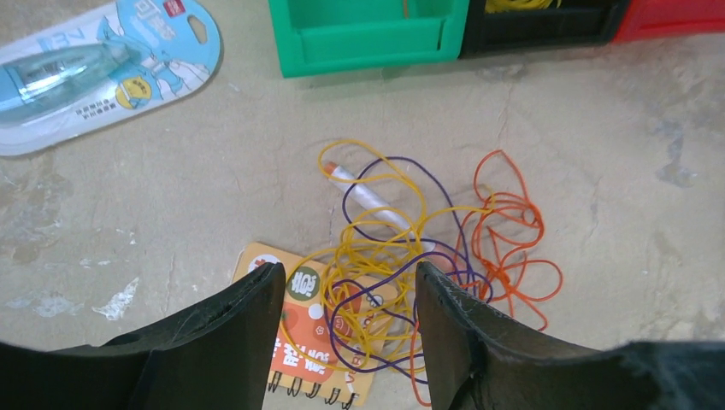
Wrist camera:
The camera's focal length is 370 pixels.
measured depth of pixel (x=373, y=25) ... 9 inches.
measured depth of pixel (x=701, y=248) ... 12 inches.
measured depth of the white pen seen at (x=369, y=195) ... 10 inches.
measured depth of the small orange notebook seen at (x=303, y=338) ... 9 inches.
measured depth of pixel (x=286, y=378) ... 9 inches.
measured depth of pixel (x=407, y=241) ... 10 inches.
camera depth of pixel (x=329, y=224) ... 10 inches.
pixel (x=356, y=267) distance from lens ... 10 inches.
